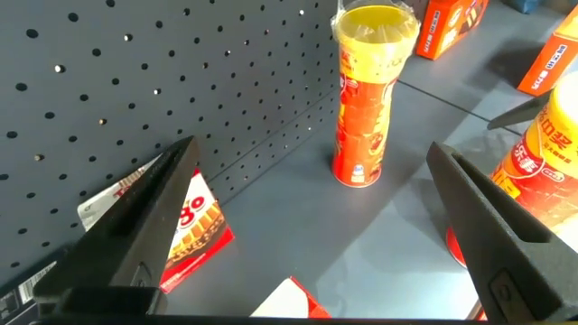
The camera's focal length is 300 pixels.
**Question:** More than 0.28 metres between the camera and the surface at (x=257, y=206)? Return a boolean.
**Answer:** true

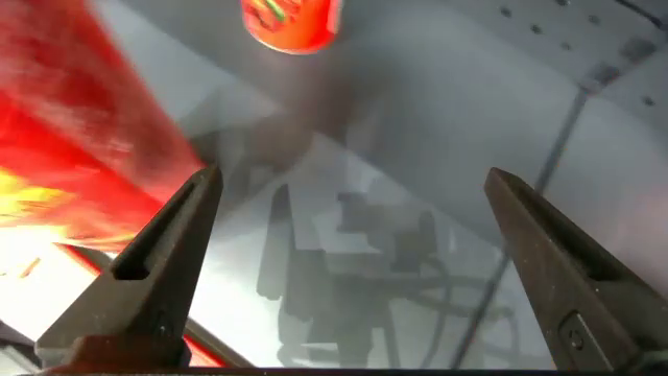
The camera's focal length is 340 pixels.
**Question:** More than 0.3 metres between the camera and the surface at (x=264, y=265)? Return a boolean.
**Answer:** false

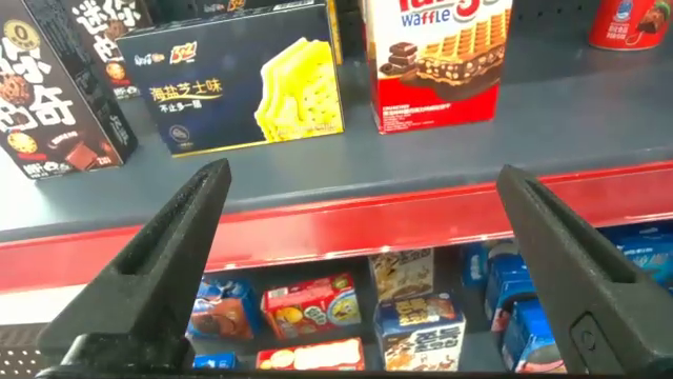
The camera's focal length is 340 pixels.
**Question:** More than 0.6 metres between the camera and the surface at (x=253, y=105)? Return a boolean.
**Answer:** false

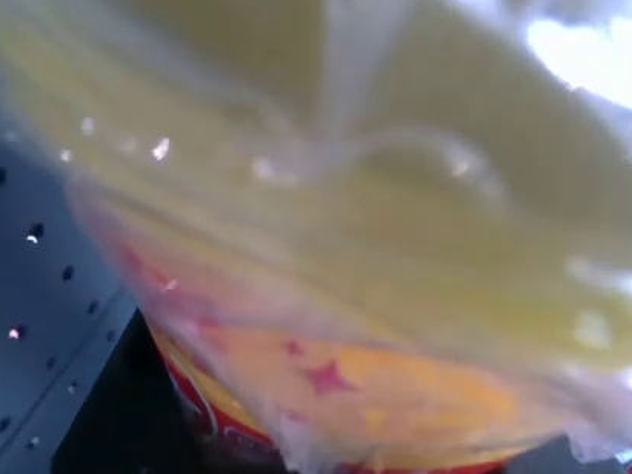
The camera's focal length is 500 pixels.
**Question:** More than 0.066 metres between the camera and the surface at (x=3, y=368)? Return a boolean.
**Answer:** true

